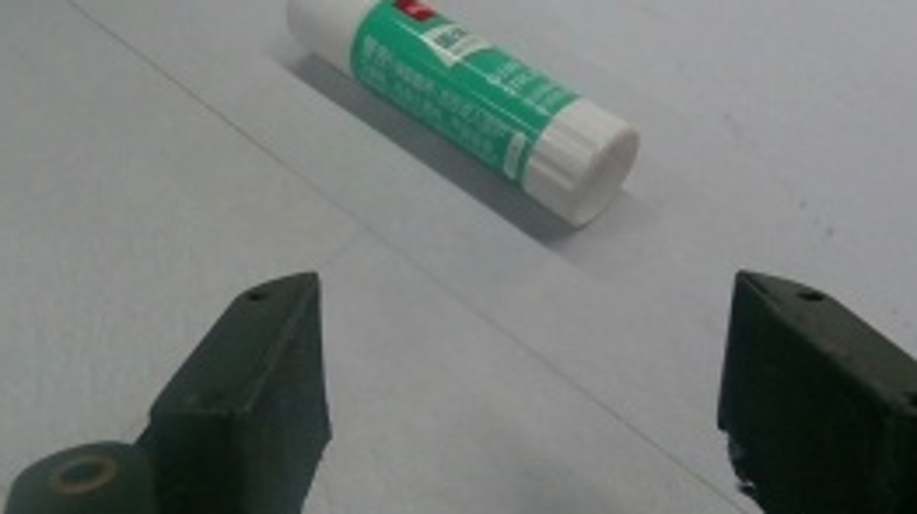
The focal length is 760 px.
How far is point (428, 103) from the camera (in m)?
0.180
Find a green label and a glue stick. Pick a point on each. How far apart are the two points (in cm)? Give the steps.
Green label: at (425, 64), depth ≈ 17.8 cm
Glue stick: at (547, 138), depth ≈ 16.5 cm
Gap in the image plane ≈ 3.4 cm
Depth gap = 17.8 - 16.5 = 1.3 cm
Straight-line distance = √(gap in the image plane² + depth gap²) = √(3.4² + 1.3²) = 3.6 cm
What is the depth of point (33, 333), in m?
0.168
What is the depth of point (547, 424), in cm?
15.4
